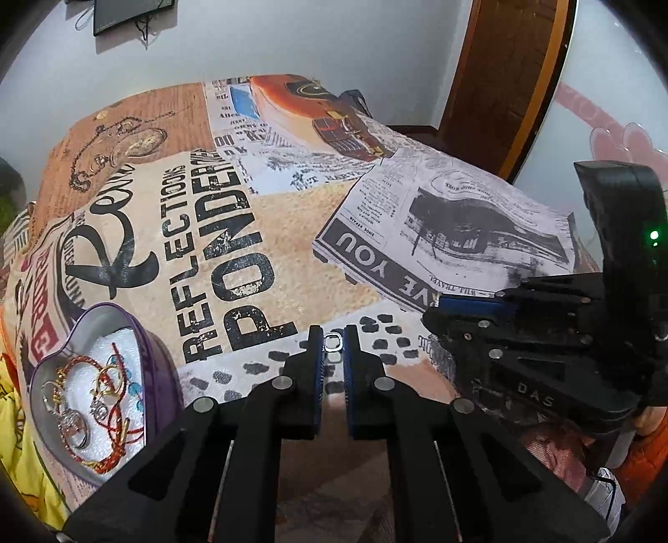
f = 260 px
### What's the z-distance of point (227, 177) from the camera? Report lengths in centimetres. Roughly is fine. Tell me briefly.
Point (227, 177) is at a depth of 20 cm.

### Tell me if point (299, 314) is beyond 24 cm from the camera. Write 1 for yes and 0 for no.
0

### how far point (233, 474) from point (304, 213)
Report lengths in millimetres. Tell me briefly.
The 3D distance between point (233, 474) and point (304, 213) comes to 173 mm.

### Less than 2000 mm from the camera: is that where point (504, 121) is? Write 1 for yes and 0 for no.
1

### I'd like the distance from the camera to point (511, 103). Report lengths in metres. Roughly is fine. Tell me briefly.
From the viewpoint of this photo, point (511, 103) is 1.13 m away.

